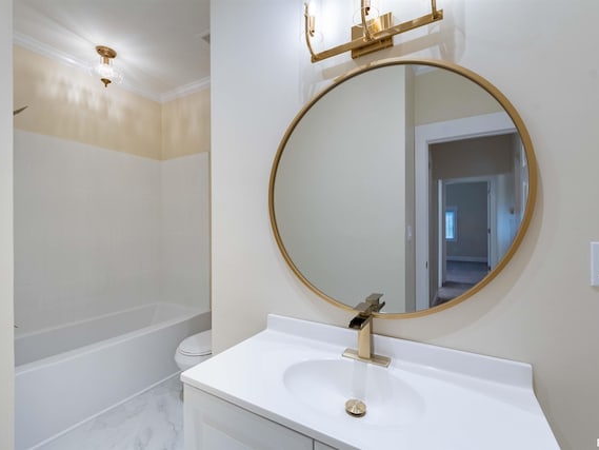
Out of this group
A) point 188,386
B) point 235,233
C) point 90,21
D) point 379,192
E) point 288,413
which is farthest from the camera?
point 90,21

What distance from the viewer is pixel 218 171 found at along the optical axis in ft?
4.45

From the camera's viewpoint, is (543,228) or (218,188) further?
(218,188)

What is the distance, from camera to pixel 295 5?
1143 millimetres

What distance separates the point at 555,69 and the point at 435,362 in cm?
88

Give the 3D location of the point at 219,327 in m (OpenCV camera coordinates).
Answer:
(-0.39, 0.50, 1.36)

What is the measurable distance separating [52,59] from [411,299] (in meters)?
3.01

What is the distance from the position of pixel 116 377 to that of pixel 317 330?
1.73 metres

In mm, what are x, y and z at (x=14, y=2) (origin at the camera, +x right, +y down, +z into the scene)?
(-1716, -1334, 1645)

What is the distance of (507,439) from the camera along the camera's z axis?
23.0 inches

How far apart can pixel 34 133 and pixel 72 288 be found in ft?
4.05

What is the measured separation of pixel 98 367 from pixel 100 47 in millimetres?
2305

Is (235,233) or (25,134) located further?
(25,134)

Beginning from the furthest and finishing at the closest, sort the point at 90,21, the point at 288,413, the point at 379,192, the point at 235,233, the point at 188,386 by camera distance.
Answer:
the point at 90,21, the point at 235,233, the point at 379,192, the point at 188,386, the point at 288,413

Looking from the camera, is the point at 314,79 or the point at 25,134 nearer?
the point at 314,79

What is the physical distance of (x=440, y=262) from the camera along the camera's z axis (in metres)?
0.94

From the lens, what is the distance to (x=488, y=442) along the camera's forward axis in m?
0.58

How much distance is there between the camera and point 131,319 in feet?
8.74

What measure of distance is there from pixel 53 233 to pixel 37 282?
38 centimetres

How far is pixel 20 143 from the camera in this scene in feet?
6.56

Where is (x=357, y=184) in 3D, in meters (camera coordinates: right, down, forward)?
(0.22, -0.15, 1.06)

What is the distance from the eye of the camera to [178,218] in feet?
9.37

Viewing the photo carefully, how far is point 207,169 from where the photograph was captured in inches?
105
